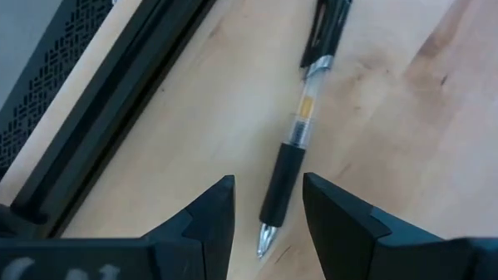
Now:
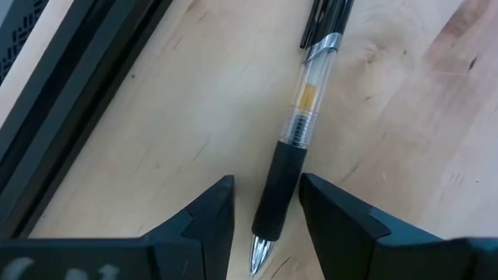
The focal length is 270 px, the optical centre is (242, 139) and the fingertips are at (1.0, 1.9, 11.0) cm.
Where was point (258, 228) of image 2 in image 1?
[265, 217]
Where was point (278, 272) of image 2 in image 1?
[281, 257]
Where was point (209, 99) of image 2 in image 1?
[224, 110]
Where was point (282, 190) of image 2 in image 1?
[285, 183]
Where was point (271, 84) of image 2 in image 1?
[276, 96]
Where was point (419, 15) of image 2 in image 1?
[398, 40]
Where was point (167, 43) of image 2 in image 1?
[192, 63]
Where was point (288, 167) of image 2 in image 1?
[289, 164]
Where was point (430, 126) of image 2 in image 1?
[410, 133]
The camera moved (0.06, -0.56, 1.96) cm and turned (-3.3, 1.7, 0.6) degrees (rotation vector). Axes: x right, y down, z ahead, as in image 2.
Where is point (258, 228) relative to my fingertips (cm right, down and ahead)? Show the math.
Match in image 1: (265, 217)
Lens distortion: small
Without the rotation = (265, 217) rotated by (3.3, -1.7, -0.6) degrees = (257, 200)
Shift in y = 200 - 228 = -28 px
Pixels from centre = 200 - 139 = 61 px
Depth = (focal length * move down - pixels from centre * move ahead) / shift = (270 * (-0.56) - 61 * 1.96) / (-28) = (-151.2 - 119.56) / (-28) = -270.76 / (-28) = 9.7 cm
Right of the camera = (x - centre x) * depth / focal length = (258 - 242) * 9.7 / 270 = 0.6 cm
Down from the camera = (y - centre y) * depth / focal length = (228 - 139) * 9.7 / 270 = 3.2 cm
From the fingertips = (right, down, depth) - fingertips = (0.6, 3.2, 9.7) - (1.0, 1.9, 11.0) = (-0.4, 1.3, -1.3) cm
Would the fingertips close on that exact spot? yes
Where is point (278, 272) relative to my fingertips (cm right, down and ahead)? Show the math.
Match in image 1: (281, 257)
Lens distortion: small
Without the rotation = (281, 257) rotated by (3.3, -1.7, -0.6) degrees = (273, 238)
Shift in y = 238 - 272 = -34 px
Pixels from centre = 238 - 139 = 99 px
Depth = (focal length * move down - pixels from centre * move ahead) / shift = (270 * (-0.56) - 99 * 1.96) / (-34) = (-151.2 - 194.04) / (-34) = -345.24 / (-34) = 10.2 cm
Right of the camera = (x - centre x) * depth / focal length = (278 - 242) * 10.2 / 270 = 1.4 cm
Down from the camera = (y - centre y) * depth / focal length = (272 - 139) * 10.2 / 270 = 5.0 cm
From the fingertips = (right, down, depth) - fingertips = (1.4, 5.0, 10.2) - (1.0, 1.9, 11.0) = (0.4, 3.1, -0.8) cm
Would the fingertips close on that exact spot? no
